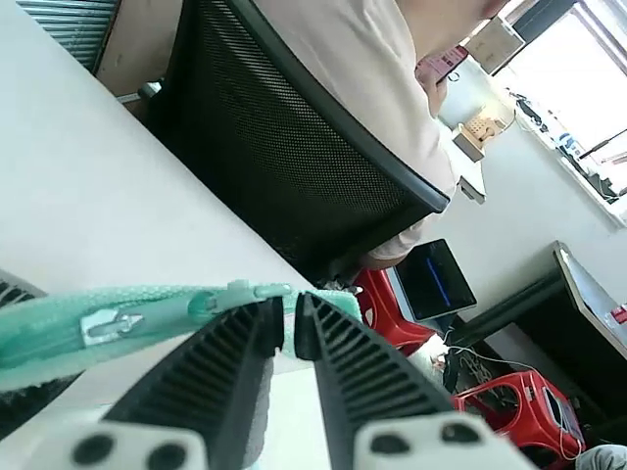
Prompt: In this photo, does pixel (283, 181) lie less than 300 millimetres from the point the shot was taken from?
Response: No.

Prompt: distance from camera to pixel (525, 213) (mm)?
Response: Around 2109 millimetres.

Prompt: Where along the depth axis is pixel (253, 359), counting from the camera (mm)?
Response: Around 101 millimetres.

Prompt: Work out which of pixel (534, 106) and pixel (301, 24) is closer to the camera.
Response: Pixel (301, 24).

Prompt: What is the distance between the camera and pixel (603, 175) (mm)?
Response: Around 1984 millimetres.

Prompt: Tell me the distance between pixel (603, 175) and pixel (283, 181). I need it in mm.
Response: Around 1942 millimetres.

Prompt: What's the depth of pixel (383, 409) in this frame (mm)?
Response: Around 82 millimetres.

